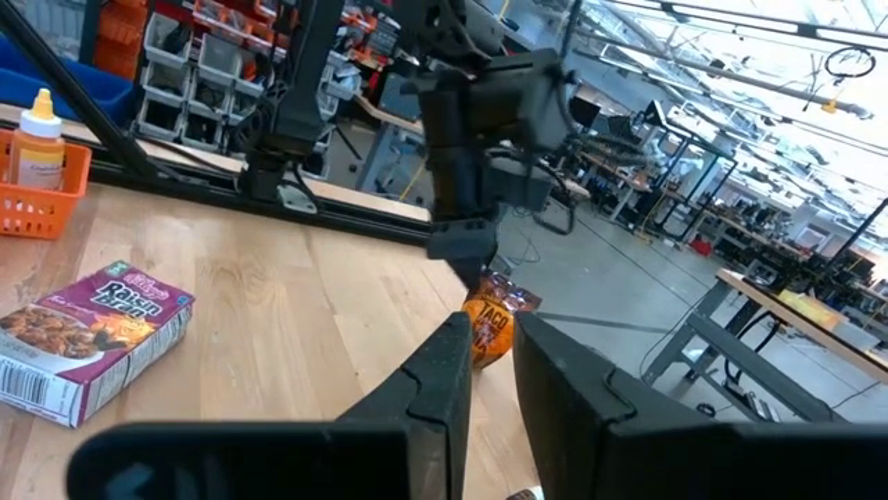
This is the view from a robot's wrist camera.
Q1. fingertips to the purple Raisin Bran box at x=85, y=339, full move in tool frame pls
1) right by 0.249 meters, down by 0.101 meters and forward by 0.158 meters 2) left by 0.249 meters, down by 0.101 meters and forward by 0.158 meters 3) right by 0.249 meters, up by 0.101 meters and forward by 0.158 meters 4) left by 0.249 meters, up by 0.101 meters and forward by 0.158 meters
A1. 2) left by 0.249 meters, down by 0.101 meters and forward by 0.158 meters

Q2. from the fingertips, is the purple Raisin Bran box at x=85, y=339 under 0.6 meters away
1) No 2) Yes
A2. 2) Yes

